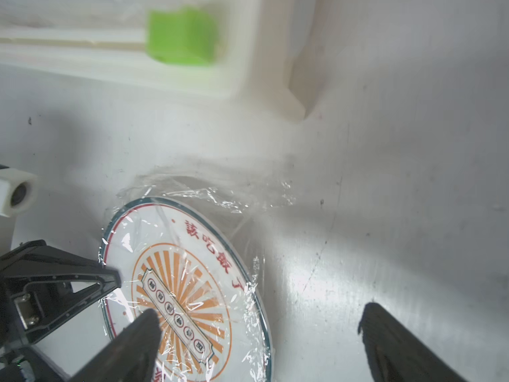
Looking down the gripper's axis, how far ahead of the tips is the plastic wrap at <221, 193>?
0.078 m in the pointing direction.

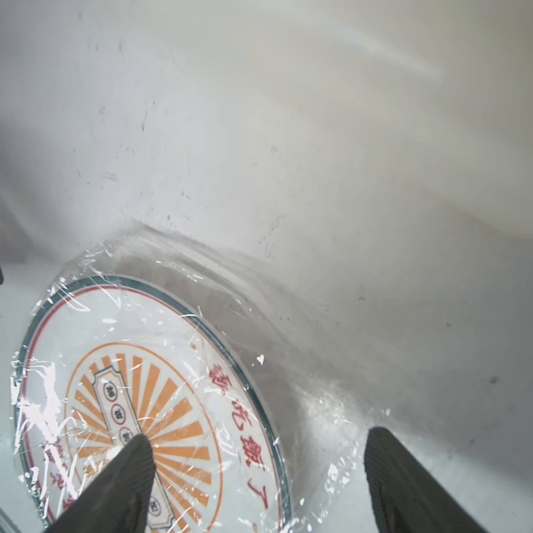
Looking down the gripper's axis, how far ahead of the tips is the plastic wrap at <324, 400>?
0.027 m in the pointing direction.

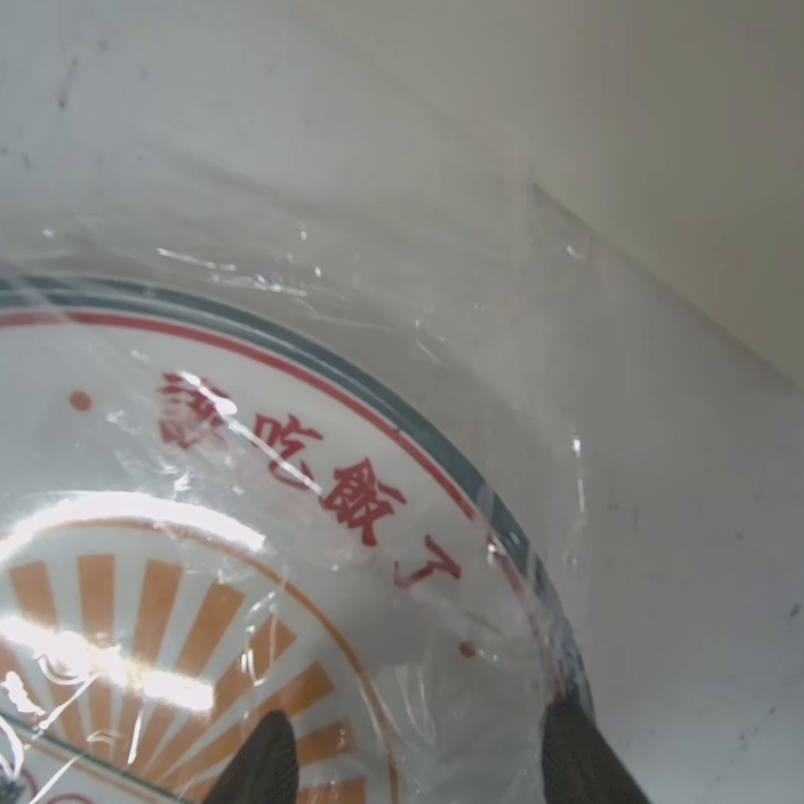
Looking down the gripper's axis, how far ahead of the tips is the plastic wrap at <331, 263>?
0.042 m in the pointing direction.

